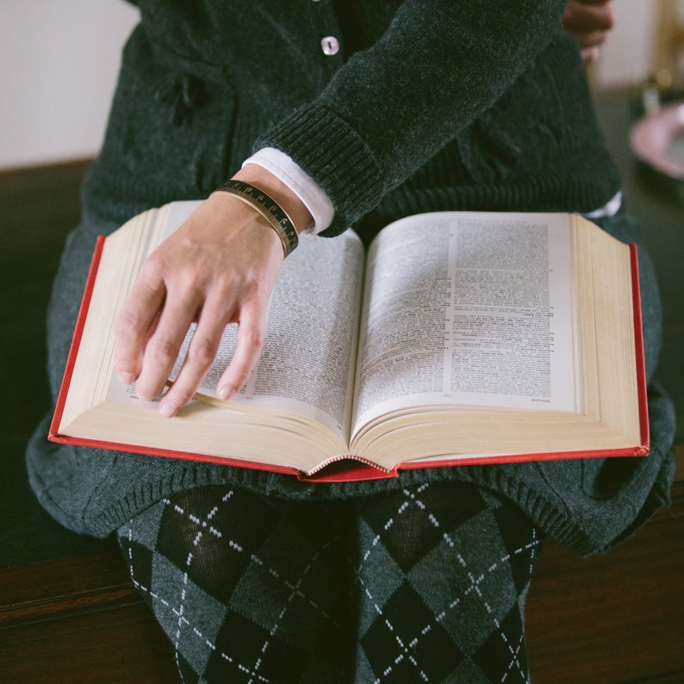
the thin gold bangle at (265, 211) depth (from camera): 73.8 cm
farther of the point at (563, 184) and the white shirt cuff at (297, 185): the point at (563, 184)
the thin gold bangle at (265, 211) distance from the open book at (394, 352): 12.9 cm
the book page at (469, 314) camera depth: 77.0 cm
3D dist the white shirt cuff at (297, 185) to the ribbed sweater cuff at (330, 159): 2.8 cm
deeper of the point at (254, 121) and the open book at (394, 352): the point at (254, 121)
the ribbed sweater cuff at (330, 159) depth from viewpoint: 74.1 cm
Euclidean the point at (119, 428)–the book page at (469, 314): 24.6 cm
